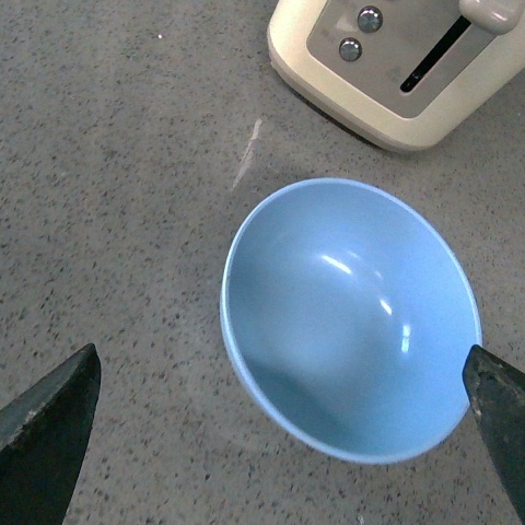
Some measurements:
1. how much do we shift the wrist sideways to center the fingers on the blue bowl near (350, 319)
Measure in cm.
Approximately 5.6 centimetres right.
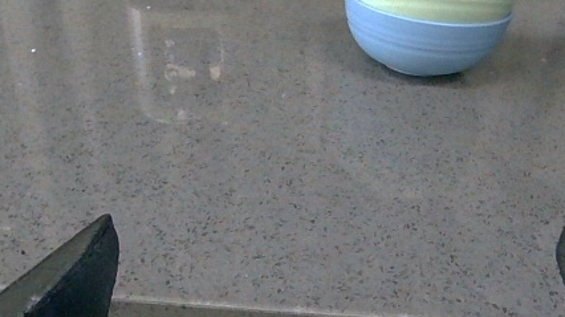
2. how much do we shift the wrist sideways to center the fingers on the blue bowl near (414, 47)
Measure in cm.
Approximately 8.5 centimetres right.
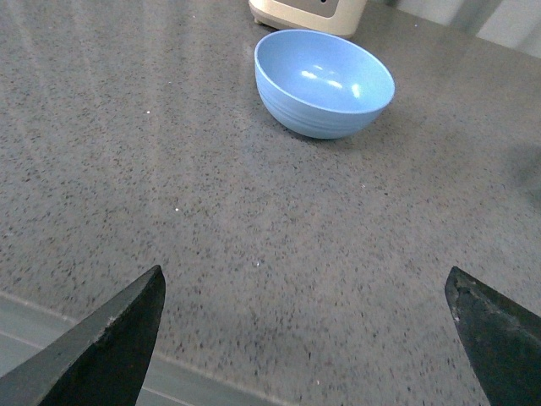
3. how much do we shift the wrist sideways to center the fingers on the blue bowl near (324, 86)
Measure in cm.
Approximately 5.0 centimetres right.
